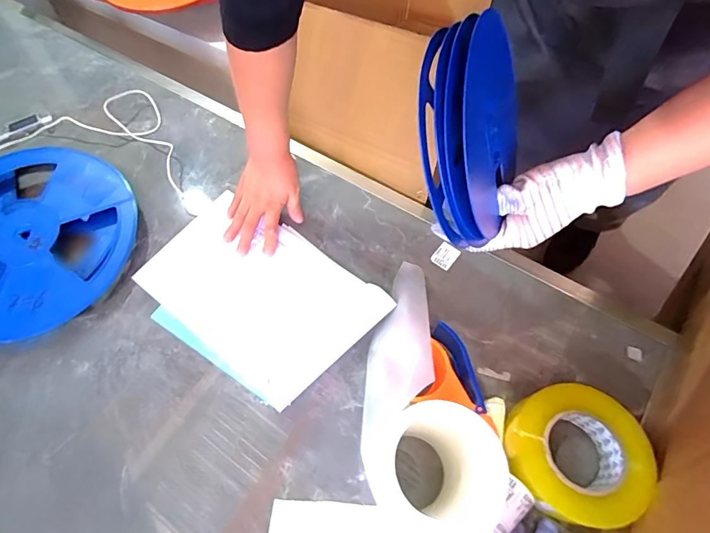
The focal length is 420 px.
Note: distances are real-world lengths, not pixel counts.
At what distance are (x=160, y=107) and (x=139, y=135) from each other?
0.239 ft

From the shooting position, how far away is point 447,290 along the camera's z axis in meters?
0.604

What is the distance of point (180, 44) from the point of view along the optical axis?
1.009 m

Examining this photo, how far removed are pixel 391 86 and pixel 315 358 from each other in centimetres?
39.9

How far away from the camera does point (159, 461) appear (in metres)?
0.495

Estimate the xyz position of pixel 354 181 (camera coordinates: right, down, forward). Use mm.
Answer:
(-3, -140, 693)

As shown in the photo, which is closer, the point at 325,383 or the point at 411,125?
the point at 325,383

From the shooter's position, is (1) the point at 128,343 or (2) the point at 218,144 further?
(2) the point at 218,144

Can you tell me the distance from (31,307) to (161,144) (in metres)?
0.333

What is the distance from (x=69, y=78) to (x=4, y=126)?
0.508 ft

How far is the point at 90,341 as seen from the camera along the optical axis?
1.830 feet

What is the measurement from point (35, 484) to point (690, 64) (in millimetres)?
873

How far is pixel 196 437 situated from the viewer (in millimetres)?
509

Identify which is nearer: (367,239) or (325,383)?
(325,383)

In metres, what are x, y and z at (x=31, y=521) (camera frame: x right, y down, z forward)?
(-0.374, 0.295, 0.458)

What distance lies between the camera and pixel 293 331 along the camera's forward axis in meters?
0.565

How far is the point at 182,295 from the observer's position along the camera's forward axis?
0.596m

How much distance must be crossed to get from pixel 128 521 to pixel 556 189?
1.873 ft

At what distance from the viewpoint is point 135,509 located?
473 millimetres

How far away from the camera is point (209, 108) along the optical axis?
2.547 ft

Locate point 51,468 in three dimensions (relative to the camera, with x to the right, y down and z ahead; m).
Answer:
(-0.371, 0.246, 0.485)
